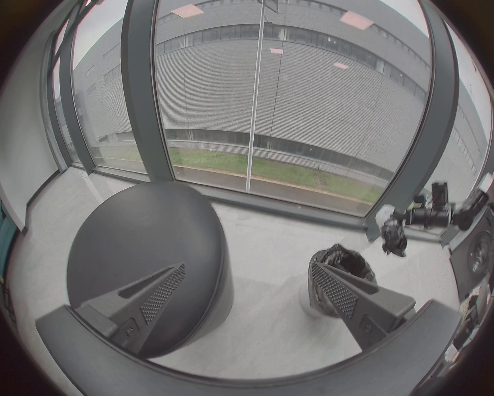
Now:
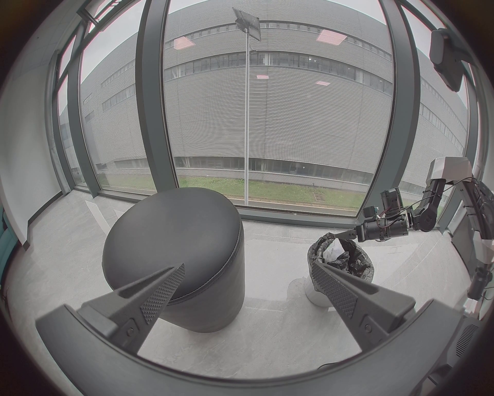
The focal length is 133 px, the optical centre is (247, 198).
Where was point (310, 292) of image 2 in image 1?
[304, 302]
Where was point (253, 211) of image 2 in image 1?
[254, 199]
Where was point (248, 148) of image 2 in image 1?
[254, 124]
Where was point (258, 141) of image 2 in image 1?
[265, 118]
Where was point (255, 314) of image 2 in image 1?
[244, 318]
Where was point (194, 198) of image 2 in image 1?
[168, 202]
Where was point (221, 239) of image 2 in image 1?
[193, 283]
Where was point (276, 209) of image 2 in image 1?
[280, 199]
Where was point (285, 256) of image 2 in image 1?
[283, 255]
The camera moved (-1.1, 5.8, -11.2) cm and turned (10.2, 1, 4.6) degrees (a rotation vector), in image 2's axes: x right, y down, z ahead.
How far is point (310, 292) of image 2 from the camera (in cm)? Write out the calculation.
Match in image 1: (304, 302)
Lens distortion: too large to triangulate
Estimated depth ≈ 44.4 cm
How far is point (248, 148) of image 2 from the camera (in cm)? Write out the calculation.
Match in image 1: (254, 124)
Lens distortion: too large to triangulate
Estimated depth ≈ 73.0 cm
